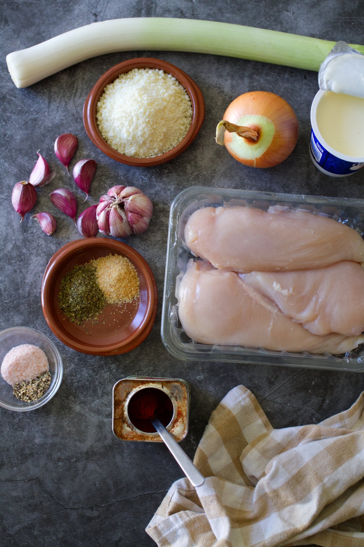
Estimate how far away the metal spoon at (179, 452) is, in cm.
62.7
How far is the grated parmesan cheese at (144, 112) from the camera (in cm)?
66.6
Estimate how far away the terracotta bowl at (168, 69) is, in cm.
67.1
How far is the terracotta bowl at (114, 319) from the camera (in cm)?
67.9
